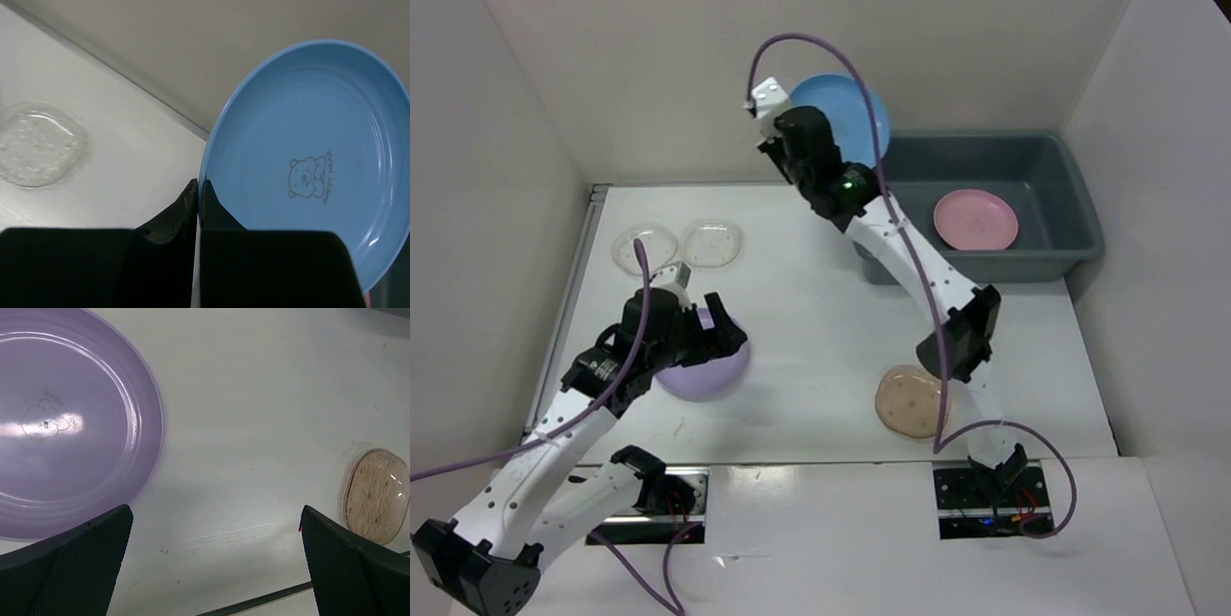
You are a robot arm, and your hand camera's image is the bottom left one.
- Is the gripper going to be short of the lavender plate seen at column 53, row 421 even after moving 5 centimetres in the direction it points? Return a boolean.
- True
- Where does the lavender plate seen at column 53, row 421 sit laterally compared with the fingertips, in centimetres? No need to be exact.
- Left 15 centimetres
- Does reaching the tan plate seen at column 377, row 495 mean moving the hand left or right?
- Right
